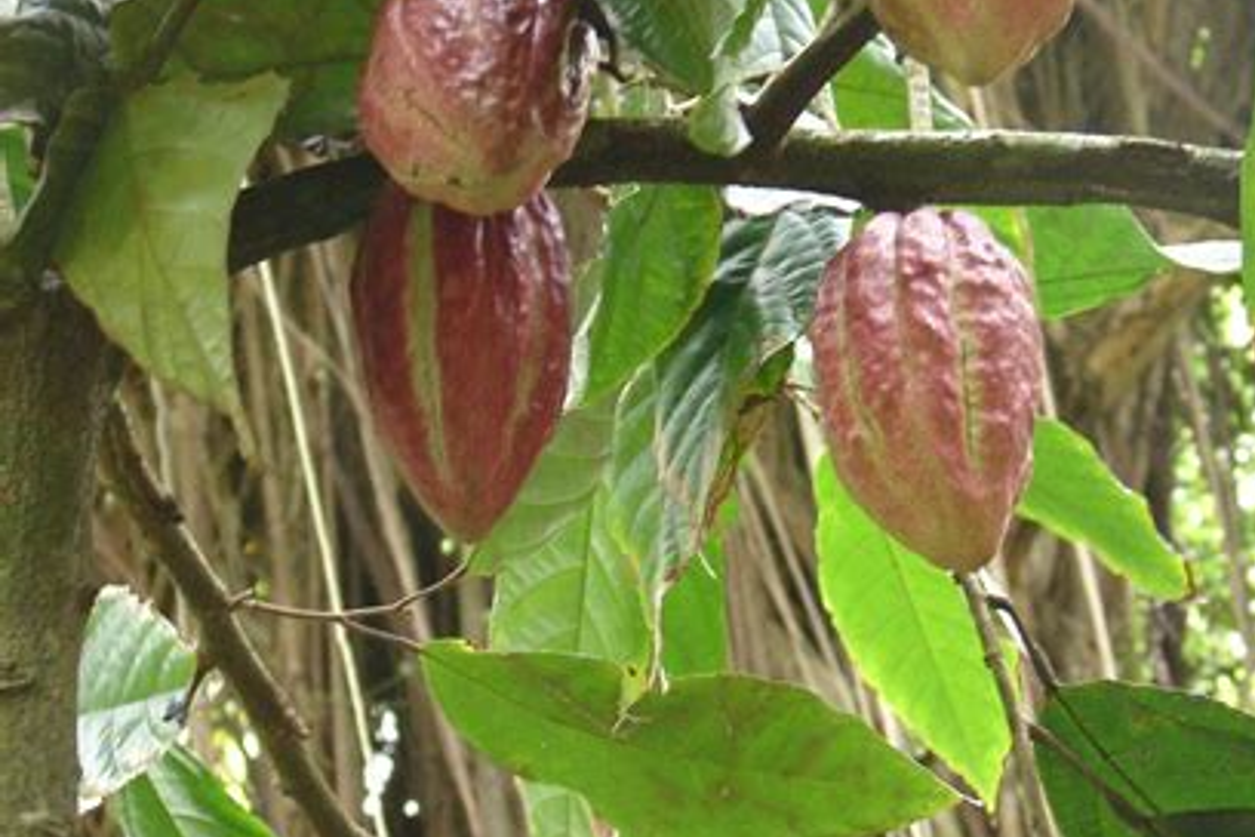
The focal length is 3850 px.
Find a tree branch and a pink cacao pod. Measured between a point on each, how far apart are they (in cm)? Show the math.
Tree branch: pixel (801, 167), depth ≈ 159.3 cm
Pink cacao pod: pixel (930, 380), depth ≈ 154.9 cm
Gap in the image plane ≈ 10.2 cm
Depth gap = 159.3 - 154.9 = 4.4 cm
Distance = √(gap in the image plane² + depth gap²) = √(10.2² + 4.4²) = 11.1 cm
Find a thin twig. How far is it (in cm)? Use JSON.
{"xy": [269, 709], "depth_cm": 181.8}
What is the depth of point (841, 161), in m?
1.59
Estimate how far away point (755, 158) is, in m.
1.56
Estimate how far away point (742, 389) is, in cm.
165.9
